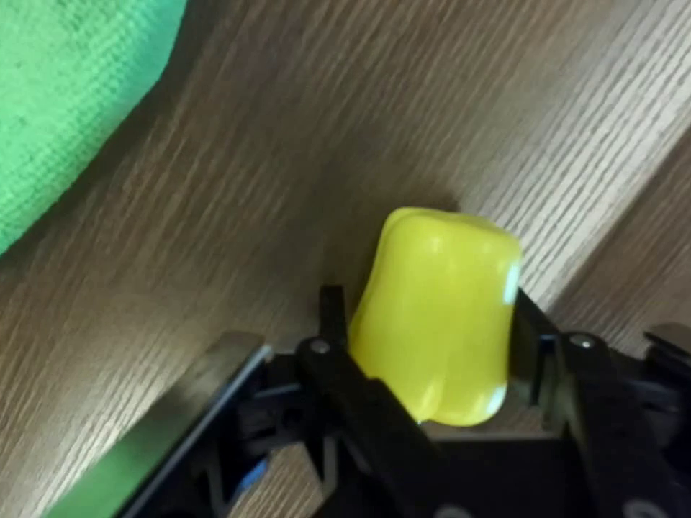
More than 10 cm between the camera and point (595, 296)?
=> Yes
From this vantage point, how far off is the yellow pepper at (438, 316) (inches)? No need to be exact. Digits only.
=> 6
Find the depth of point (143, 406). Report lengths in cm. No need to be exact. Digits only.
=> 18
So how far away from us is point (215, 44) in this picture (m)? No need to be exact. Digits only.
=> 0.14
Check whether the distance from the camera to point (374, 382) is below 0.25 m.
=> Yes
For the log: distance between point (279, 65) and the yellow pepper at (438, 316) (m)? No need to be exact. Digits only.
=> 0.08
